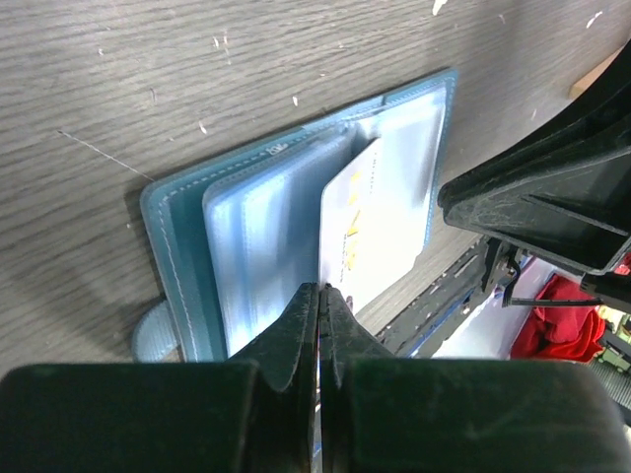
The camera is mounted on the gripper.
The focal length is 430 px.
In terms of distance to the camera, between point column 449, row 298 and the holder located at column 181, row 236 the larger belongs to point column 449, row 298.
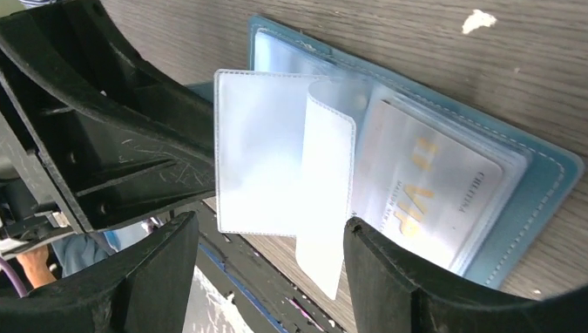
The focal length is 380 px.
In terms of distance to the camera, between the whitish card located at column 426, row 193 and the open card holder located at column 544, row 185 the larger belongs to the whitish card.
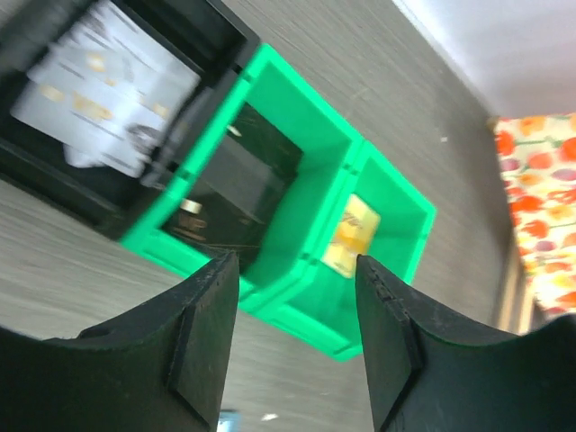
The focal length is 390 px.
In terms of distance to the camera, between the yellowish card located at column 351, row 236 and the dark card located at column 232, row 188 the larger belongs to the yellowish card.
